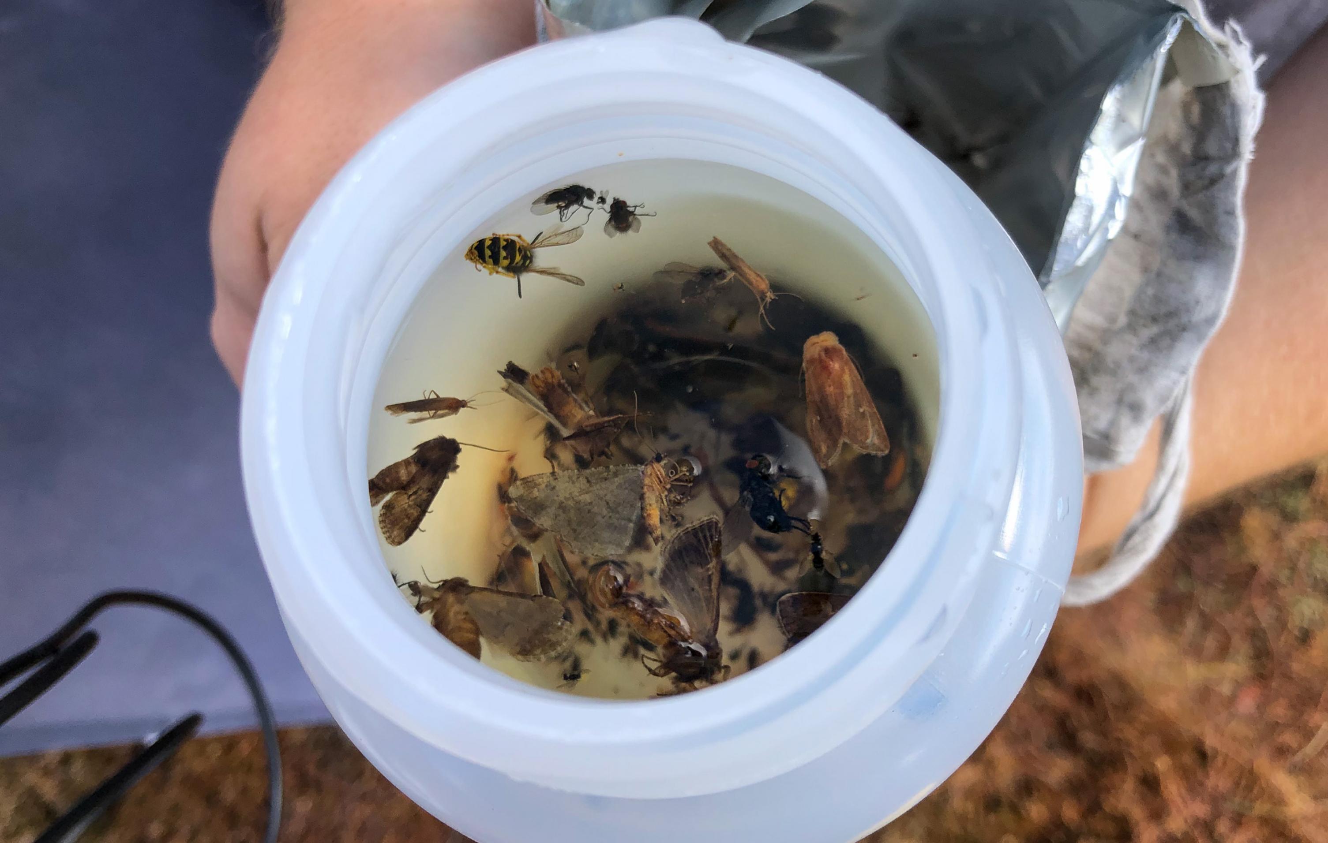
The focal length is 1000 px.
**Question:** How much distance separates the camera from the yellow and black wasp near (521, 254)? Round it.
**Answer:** Around 11 centimeters.

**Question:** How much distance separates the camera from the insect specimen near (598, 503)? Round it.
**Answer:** Around 11 centimeters.

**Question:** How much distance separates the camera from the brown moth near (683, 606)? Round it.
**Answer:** Around 11 centimeters.

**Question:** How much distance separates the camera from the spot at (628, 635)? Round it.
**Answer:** Around 11 centimeters.

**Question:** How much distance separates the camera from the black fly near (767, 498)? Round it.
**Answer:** Around 12 centimeters.

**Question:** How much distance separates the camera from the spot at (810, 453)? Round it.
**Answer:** Around 12 centimeters.

